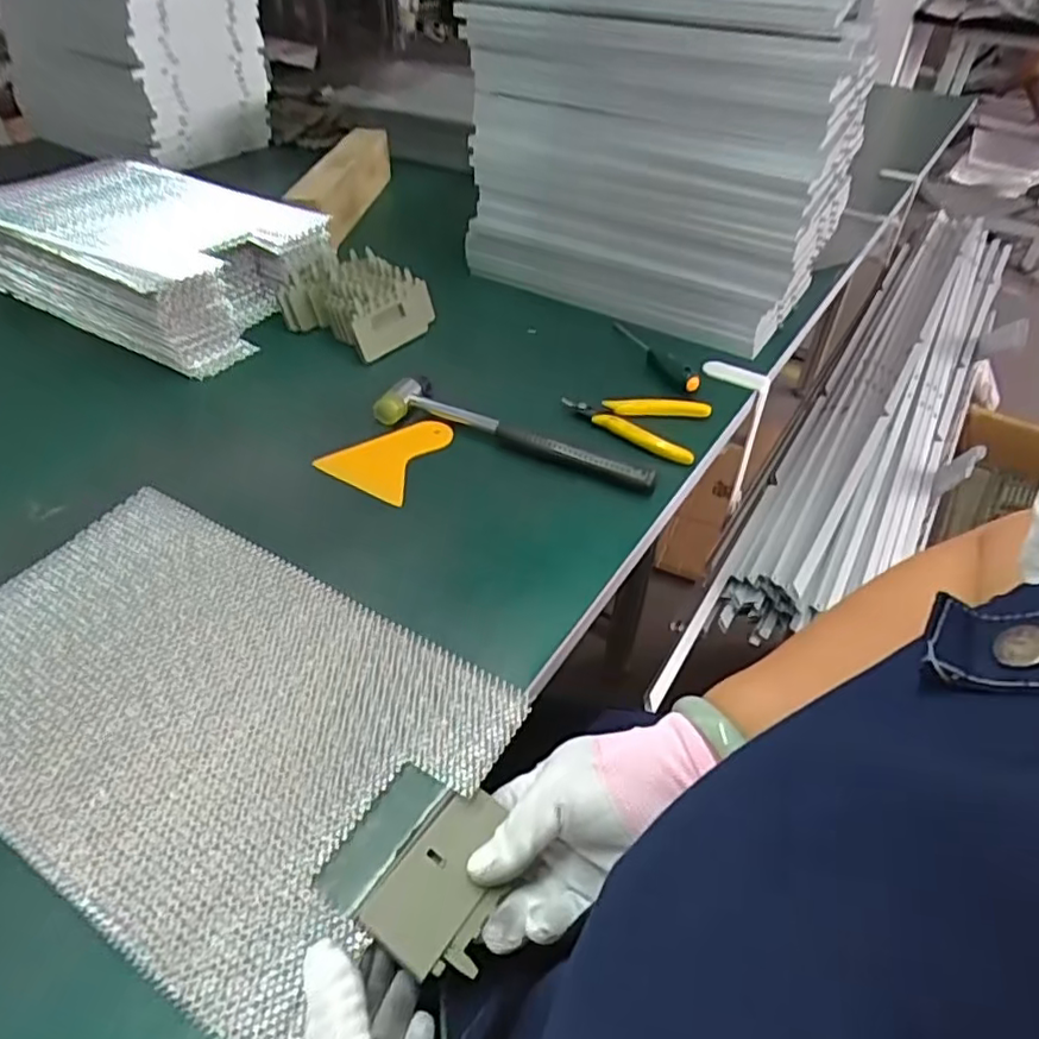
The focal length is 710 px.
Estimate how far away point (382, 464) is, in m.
0.571
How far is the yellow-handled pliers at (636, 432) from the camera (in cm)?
61.2
